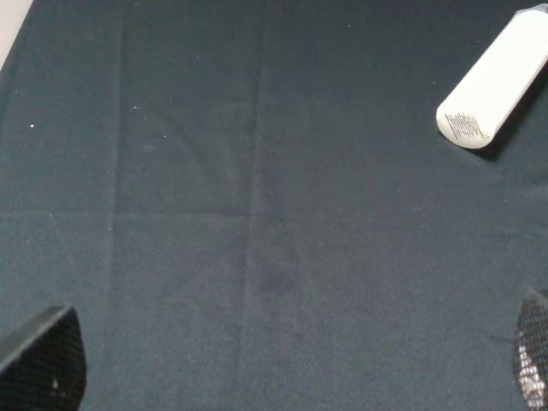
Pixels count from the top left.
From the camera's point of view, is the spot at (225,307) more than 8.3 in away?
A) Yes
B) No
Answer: A
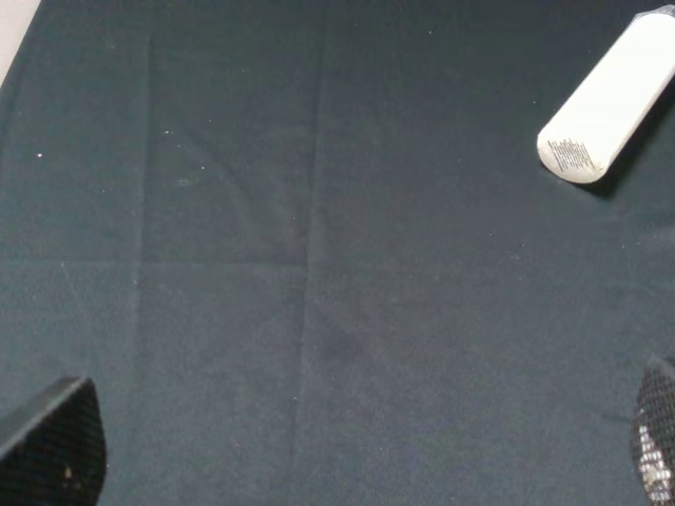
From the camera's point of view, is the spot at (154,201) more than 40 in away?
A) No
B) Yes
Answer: A
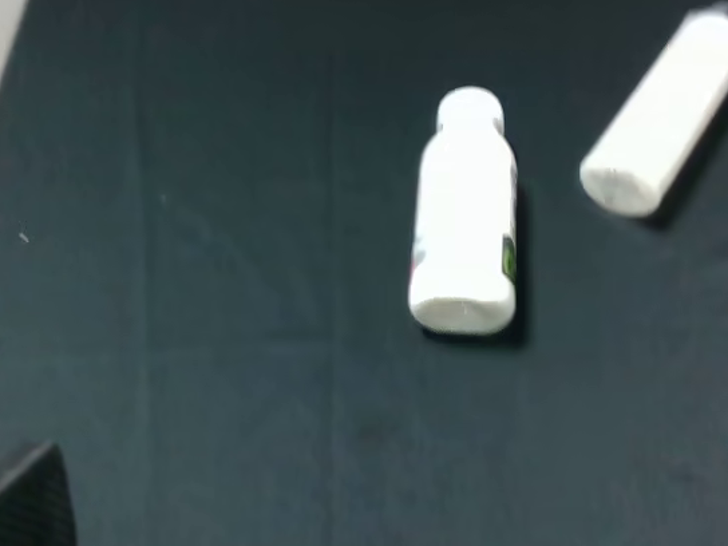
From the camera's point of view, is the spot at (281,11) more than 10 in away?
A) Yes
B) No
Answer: A
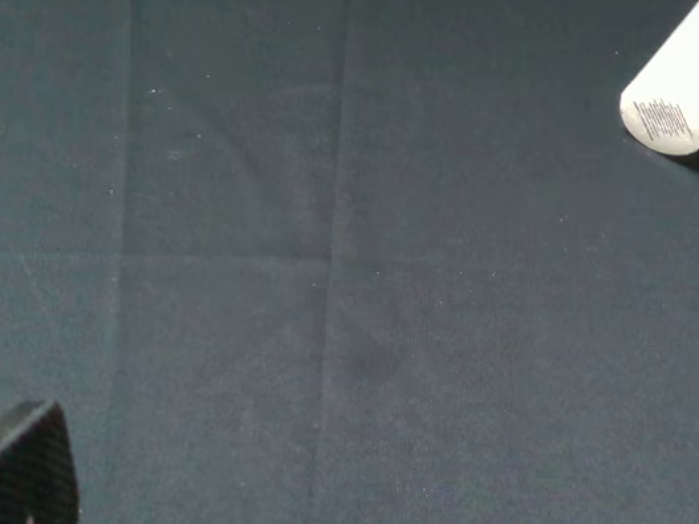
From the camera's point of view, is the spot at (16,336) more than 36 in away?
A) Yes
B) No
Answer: B
